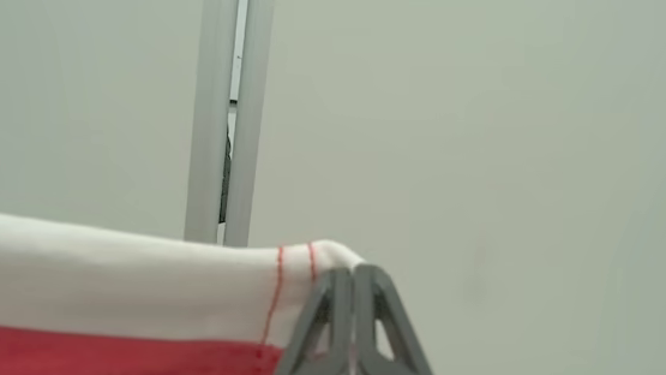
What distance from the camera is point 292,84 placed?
70.2 centimetres

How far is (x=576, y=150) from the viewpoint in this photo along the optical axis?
2.227 ft

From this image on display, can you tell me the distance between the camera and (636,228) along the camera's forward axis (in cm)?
67.7

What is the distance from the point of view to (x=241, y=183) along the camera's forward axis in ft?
2.34

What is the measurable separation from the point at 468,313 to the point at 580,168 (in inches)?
8.24

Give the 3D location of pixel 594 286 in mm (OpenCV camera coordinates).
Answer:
(304, 116, 684)

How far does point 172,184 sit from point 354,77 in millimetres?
249

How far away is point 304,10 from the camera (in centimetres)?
69.6

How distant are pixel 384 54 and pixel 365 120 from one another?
3.05 inches

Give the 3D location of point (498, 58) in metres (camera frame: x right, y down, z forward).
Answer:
(0.186, -0.144, 0.682)

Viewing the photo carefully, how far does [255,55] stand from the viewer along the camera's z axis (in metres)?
0.70

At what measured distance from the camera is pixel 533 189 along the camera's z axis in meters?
0.69

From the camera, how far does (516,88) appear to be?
0.68m

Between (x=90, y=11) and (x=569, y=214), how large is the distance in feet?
1.97

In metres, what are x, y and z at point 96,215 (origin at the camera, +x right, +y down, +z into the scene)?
(-0.281, 0.034, 0.702)

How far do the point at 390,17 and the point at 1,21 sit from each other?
1.496ft

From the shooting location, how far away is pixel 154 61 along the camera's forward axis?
700 mm

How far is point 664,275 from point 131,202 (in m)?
0.63
